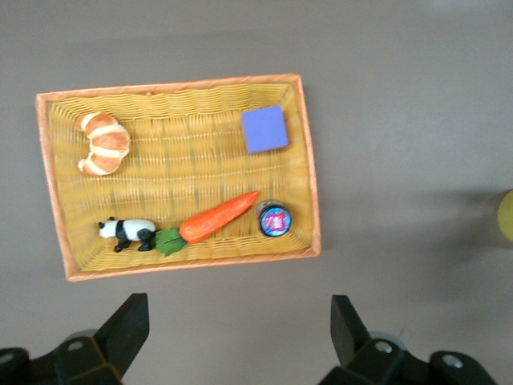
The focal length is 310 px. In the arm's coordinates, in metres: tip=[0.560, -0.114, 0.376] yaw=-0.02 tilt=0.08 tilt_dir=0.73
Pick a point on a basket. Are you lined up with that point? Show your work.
Basket: at (187, 164)
Going straight down, the gripper lands at: (240, 226)
Offset right in the image ~ -0.086 m
Offset up in the image ~ 0.106 m
Image right, in the arm's axes = (cos(yaw), sin(yaw)) = (cos(-0.02), sin(-0.02)) = (1.000, -0.020)
Image up, in the arm's axes = (-sin(yaw), cos(yaw)) = (0.020, 1.000)
Move = offset right * image right + offset up * image up = -0.086 * (1.000, -0.020) + 0.106 * (0.020, 1.000) = (-0.084, 0.108) m
Goal = tip + move = (0.560, -0.114) + (-0.084, 0.108) = (0.476, -0.006) m
Distance to move = sqrt((-0.084)**2 + 0.108**2) = 0.137 m
Lined up (within 0.02 m)? 0.137 >= 0.02, so no
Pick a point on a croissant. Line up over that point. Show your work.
Croissant: at (109, 138)
Going straight down, the gripper lands at: (240, 226)
Offset right in the image ~ -0.194 m
Offset up in the image ~ 0.143 m
Image right, in the arm's axes = (cos(yaw), sin(yaw)) = (cos(-0.02), sin(-0.02)) = (1.000, -0.020)
Image up, in the arm's axes = (-sin(yaw), cos(yaw)) = (0.020, 1.000)
Move = offset right * image right + offset up * image up = -0.194 * (1.000, -0.020) + 0.143 * (0.020, 1.000) = (-0.191, 0.147) m
Goal = tip + move = (0.560, -0.114) + (-0.191, 0.147) = (0.369, 0.033) m
Distance to move = sqrt((-0.191)**2 + 0.147**2) = 0.241 m
Lined up to begin with (within 0.02 m)? 0.241 >= 0.02, so no
